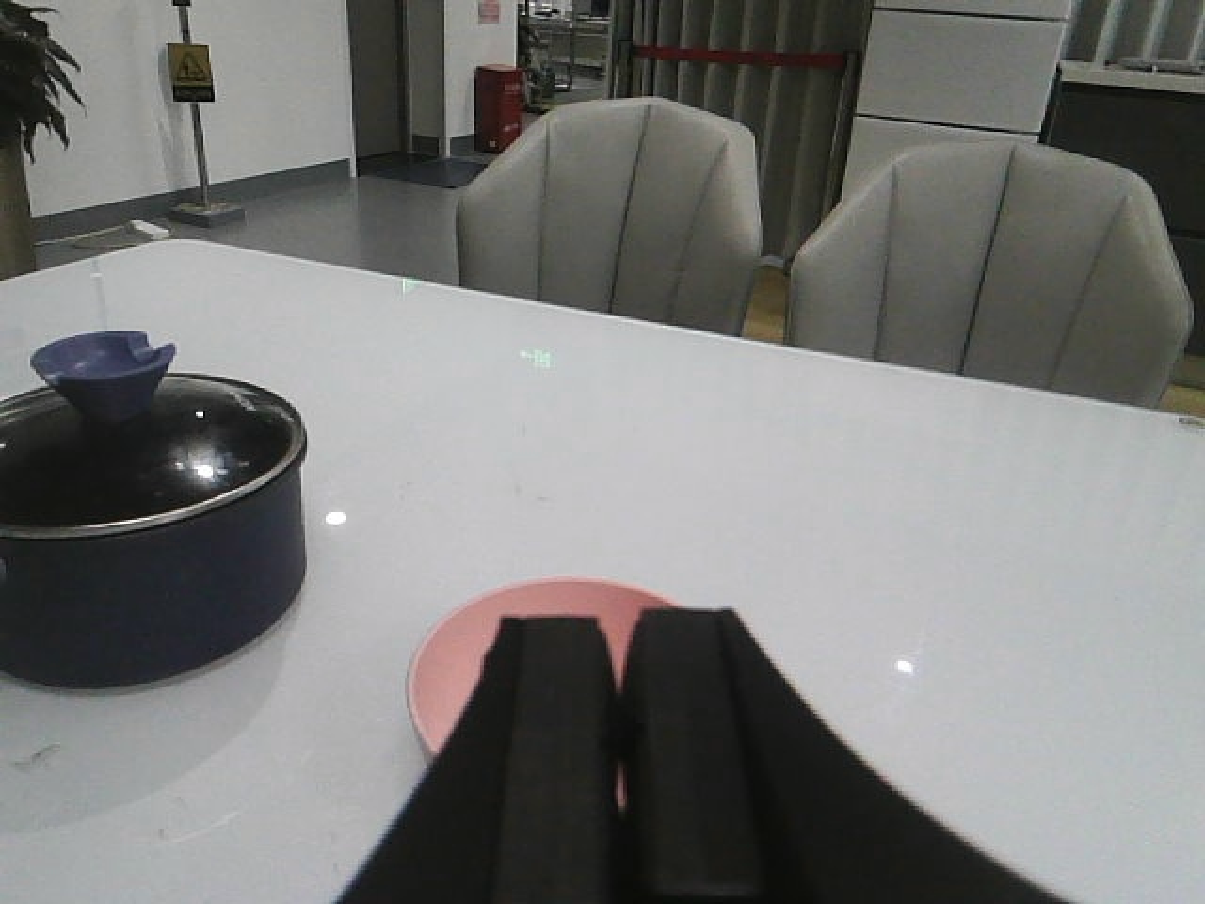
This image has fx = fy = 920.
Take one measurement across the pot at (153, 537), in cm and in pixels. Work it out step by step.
Actual size ≈ 15.9 cm
Edges: (153, 349), (153, 678)
Size in pixels = 678 - 349 = 329 px
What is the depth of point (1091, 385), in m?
1.11
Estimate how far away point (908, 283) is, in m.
1.22
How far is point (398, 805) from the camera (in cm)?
38.0
